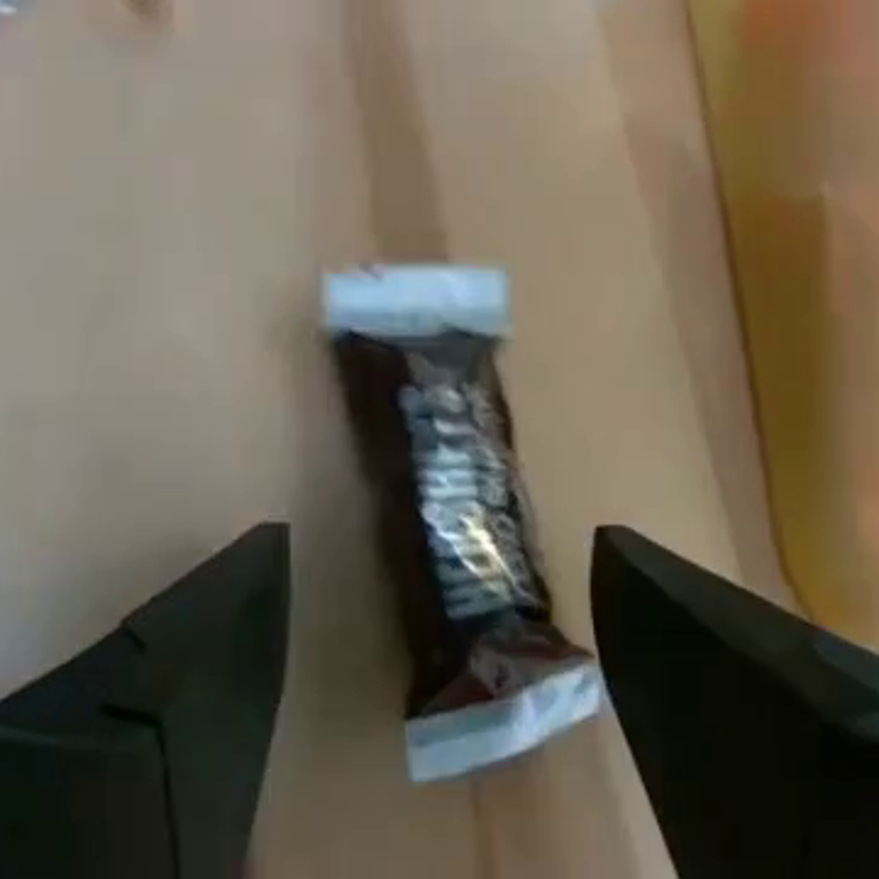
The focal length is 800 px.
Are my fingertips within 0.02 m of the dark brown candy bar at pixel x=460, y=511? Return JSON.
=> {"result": true}
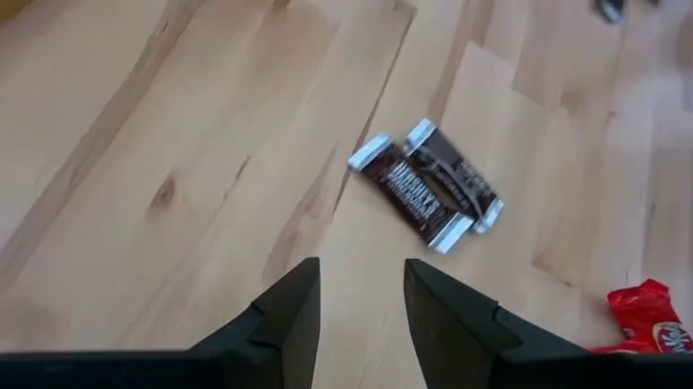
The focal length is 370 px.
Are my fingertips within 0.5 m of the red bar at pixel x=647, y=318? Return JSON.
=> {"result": true}
